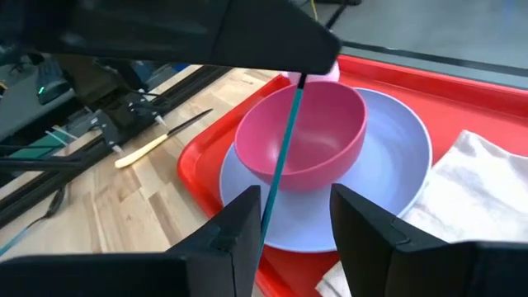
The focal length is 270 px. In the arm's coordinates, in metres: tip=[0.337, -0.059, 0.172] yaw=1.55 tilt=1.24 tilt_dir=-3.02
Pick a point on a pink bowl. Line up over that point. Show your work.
Pink bowl: at (301, 135)
Going straight down, the gripper lands at: (295, 195)
Offset right in the picture: about -0.021 m (measured in the arm's xy plane; from this camera angle, the point appears right of the landing spot)
Offset up in the picture: about 0.209 m
Picture right, in the arm's axes = (cos(yaw), sin(yaw)) = (cos(1.55), sin(1.55)) = (0.021, 1.000)
Picture up, in the arm's axes = (-sin(yaw), cos(yaw)) = (-1.000, 0.021)
Move = offset right * picture right + offset up * picture up = -0.021 * (0.021, 1.000) + 0.209 * (-1.000, 0.021) = (-0.209, -0.017) m
New position = tip + move = (0.337, -0.059) + (-0.209, -0.017) = (0.128, -0.076) m
Length of the move = sqrt((-0.209)^2 + (-0.017)^2) = 0.210 m
Lined up already (within 0.02 m)? 0.210 >= 0.02, so no
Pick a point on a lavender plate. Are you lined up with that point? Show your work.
Lavender plate: at (396, 165)
Going straight down, the gripper lands at: (295, 195)
Offset right in the picture: about 0.076 m
Offset up in the picture: about 0.149 m
Picture right, in the arm's axes = (cos(yaw), sin(yaw)) = (cos(1.55), sin(1.55)) = (0.021, 1.000)
Picture up, in the arm's axes = (-sin(yaw), cos(yaw)) = (-1.000, 0.021)
Move = offset right * picture right + offset up * picture up = 0.076 * (0.021, 1.000) + 0.149 * (-1.000, 0.021) = (-0.147, 0.079) m
New position = tip + move = (0.337, -0.059) + (-0.147, 0.079) = (0.190, 0.020) m
Length of the move = sqrt((-0.147)^2 + 0.079^2) = 0.167 m
Lined up (within 0.02 m)? 0.167 >= 0.02, so no
